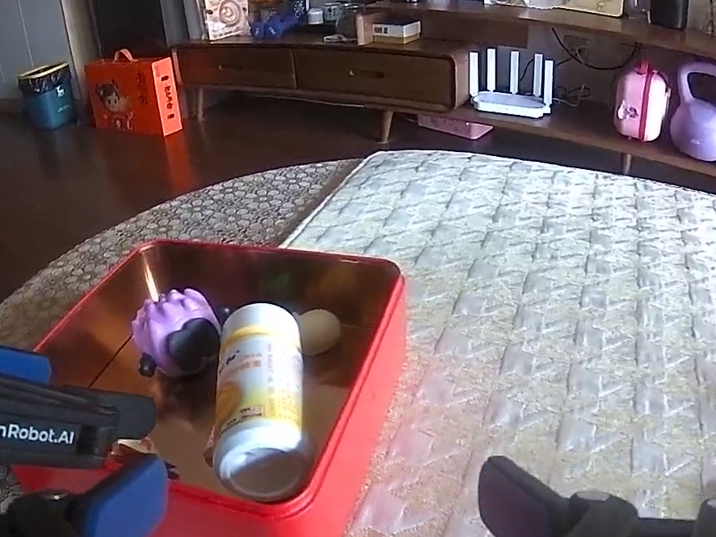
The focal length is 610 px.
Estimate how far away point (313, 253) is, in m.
0.362
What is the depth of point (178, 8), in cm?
207.9
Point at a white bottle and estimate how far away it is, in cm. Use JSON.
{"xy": [259, 456], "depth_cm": 24.9}
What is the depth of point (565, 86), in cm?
172.8
